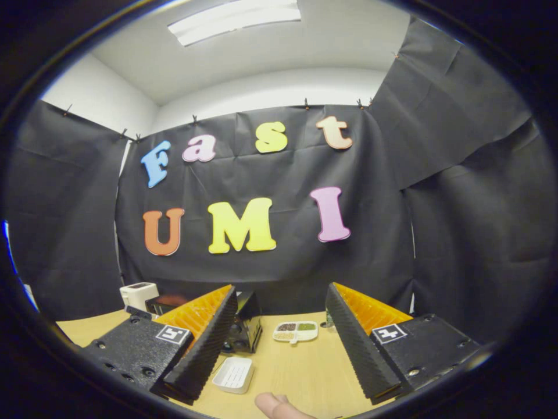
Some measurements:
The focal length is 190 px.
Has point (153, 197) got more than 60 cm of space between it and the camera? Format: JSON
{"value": true}
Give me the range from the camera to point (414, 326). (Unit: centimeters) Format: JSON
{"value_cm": 6.0}
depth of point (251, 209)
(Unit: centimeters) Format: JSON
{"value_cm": 97.7}
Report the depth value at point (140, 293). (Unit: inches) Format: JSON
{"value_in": 25.2}
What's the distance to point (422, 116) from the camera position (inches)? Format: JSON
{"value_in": 21.3}
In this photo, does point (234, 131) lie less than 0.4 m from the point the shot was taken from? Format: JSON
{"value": false}
